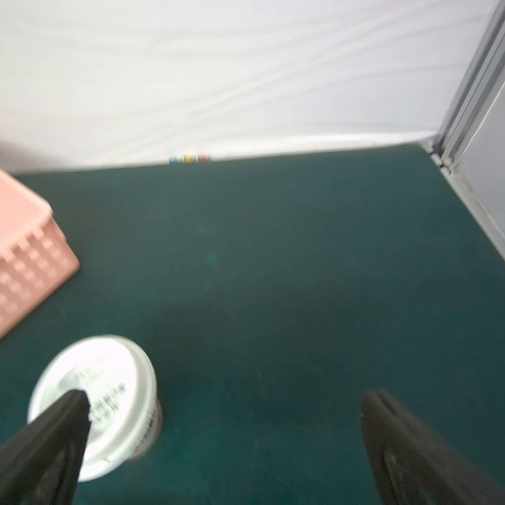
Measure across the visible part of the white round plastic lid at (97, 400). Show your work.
Physical size ≈ 7.3 cm
Opposite edges: (57, 355), (134, 442)
Size in the image = sqrt((134 - 57)^2 + (442 - 355)^2) = 116 px
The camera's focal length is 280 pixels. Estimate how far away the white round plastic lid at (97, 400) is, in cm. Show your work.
Distance from the camera = focal length * physical size / size in the image = 280 * 7.3 / 116 = 17.6 cm
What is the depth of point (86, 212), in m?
0.394
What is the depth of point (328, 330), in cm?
26.1
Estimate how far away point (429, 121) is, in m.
0.416
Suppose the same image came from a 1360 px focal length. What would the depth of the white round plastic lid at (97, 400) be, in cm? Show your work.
Distance from the camera = focal length * physical size / size in the image = 1360 * 7.3 / 116 = 85.6 cm
